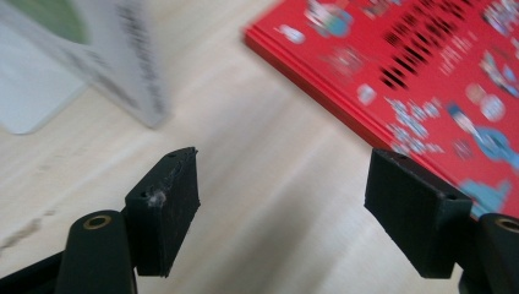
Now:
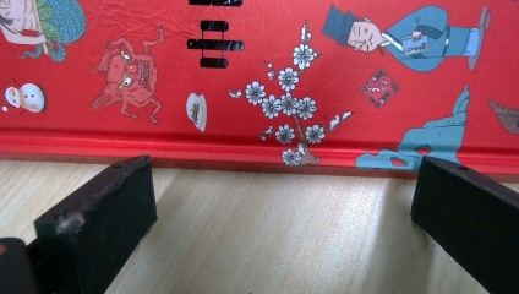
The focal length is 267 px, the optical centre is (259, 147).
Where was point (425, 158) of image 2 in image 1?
on the gripper
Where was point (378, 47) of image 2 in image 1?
out of view
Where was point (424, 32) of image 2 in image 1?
out of view
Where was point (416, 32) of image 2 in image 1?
out of view
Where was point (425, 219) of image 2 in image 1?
on the gripper
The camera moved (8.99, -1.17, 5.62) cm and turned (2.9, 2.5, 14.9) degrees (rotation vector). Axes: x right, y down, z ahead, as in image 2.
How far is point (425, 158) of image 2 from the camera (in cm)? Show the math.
Match in image 1: it moves with the camera, so can't triangulate
Depth ≈ 7.8 cm
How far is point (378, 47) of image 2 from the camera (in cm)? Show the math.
Match in image 1: out of view, so can't triangulate
Depth ≈ 8.5 cm
